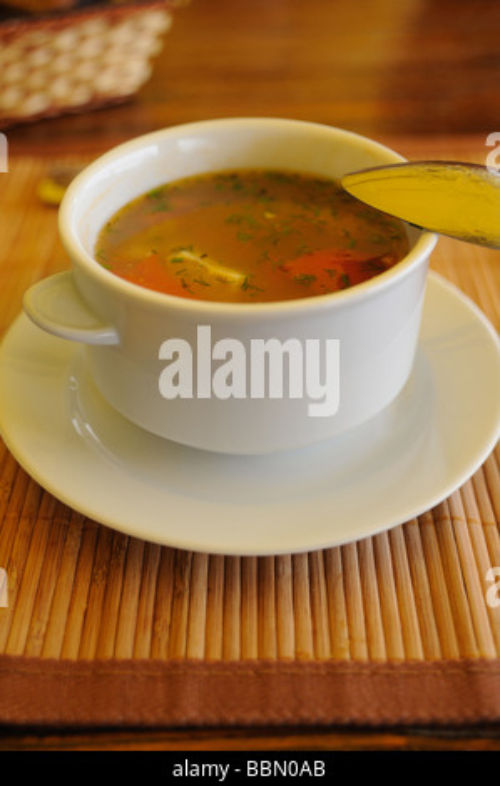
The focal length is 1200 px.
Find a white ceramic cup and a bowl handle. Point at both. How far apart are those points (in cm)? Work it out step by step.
White ceramic cup: at (164, 316), depth ≈ 32.4 cm
Bowl handle: at (66, 311), depth ≈ 35.2 cm
Offset across the image ≈ 3.1 cm
Depth offset = 35.2 − 32.4 = 2.8 cm
Straight-line distance = √(offset across the image² + depth offset²) = √(3.1² + 2.8²) = 4.2 cm
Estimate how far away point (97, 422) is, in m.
0.373
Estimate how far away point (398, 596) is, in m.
0.333
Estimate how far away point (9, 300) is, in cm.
45.3
